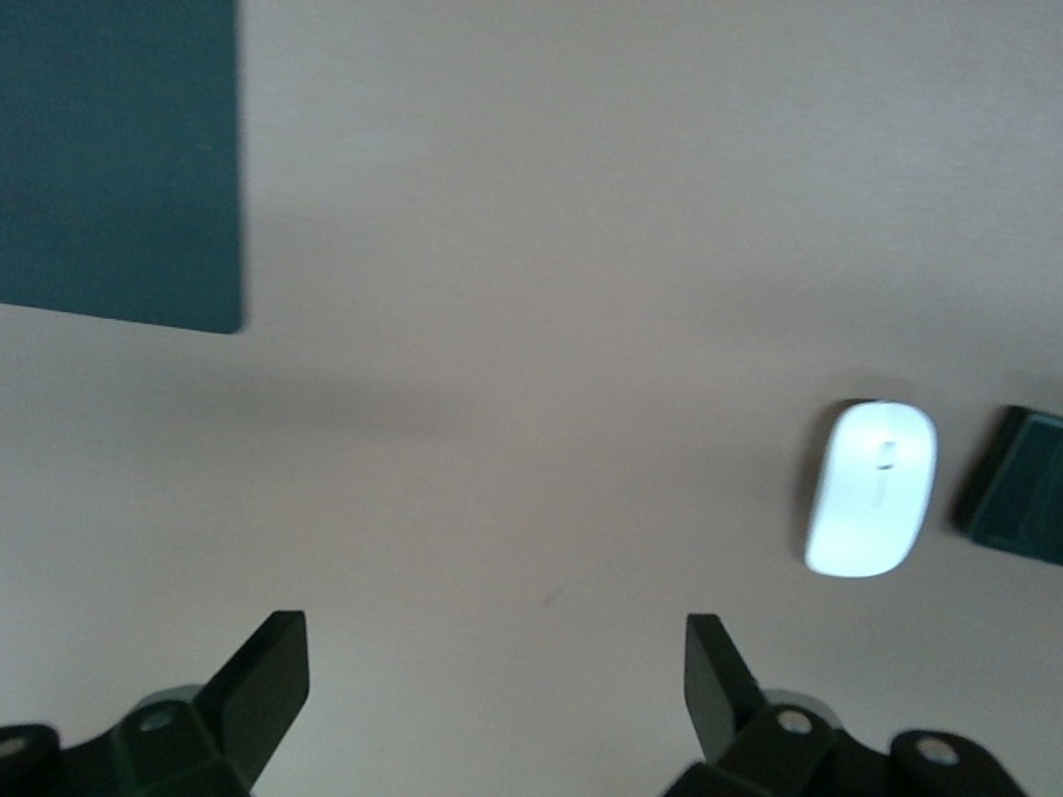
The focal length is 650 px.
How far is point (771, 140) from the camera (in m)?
0.323
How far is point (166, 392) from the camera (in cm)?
38.9
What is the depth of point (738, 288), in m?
0.347
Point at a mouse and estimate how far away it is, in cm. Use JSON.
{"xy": [881, 460], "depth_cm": 35.2}
